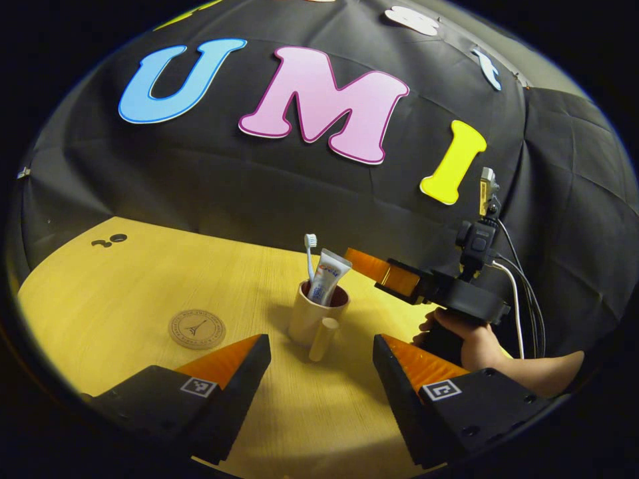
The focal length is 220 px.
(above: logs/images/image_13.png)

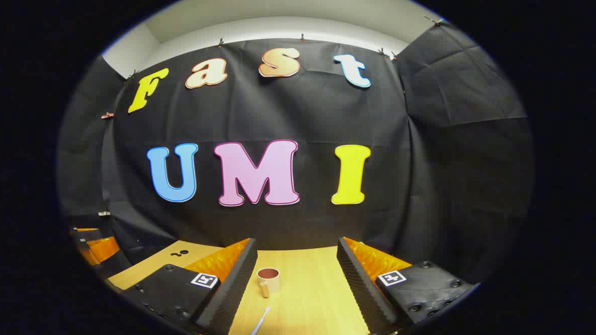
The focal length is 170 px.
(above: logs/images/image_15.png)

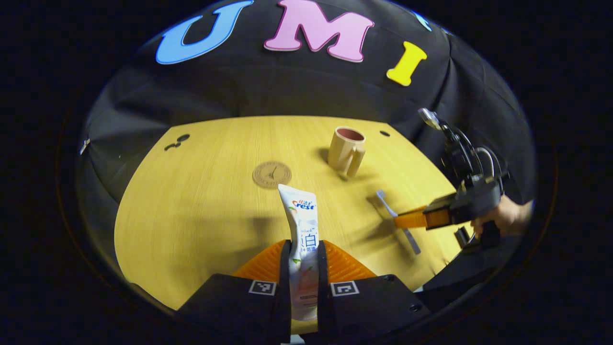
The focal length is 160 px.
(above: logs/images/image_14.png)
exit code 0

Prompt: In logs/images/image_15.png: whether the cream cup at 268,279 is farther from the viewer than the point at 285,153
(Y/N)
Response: N

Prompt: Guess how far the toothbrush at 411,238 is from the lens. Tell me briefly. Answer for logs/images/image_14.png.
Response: Its depth is about 24.1 centimeters.

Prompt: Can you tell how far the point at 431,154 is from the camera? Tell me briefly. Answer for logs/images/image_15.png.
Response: Estimated at 60.0 centimeters.

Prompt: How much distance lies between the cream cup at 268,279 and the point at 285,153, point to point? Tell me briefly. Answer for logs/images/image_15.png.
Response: Somewhere around 54.2 centimeters.

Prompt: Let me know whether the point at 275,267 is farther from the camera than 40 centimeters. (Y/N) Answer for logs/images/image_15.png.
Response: Y

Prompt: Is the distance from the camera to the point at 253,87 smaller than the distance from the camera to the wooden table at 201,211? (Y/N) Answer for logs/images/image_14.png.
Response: N

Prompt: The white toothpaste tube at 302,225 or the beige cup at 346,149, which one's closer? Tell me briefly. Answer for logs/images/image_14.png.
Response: The white toothpaste tube is in front.

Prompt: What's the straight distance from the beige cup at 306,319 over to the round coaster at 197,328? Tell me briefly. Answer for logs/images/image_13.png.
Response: ~16.9 centimeters

